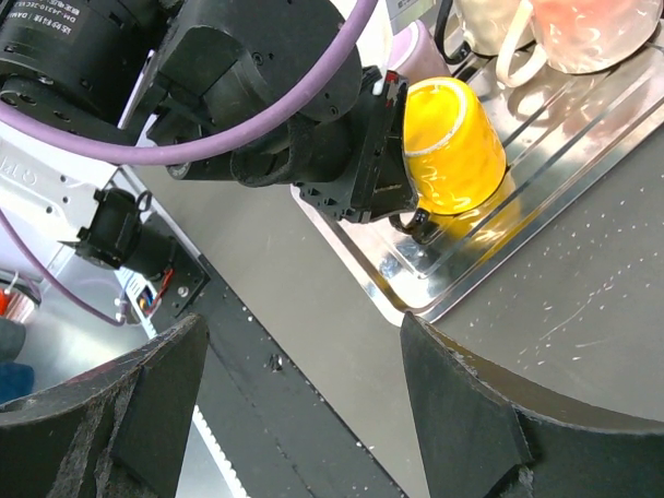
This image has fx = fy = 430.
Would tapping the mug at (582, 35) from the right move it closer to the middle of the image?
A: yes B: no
A

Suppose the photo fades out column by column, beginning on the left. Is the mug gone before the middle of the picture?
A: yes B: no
B

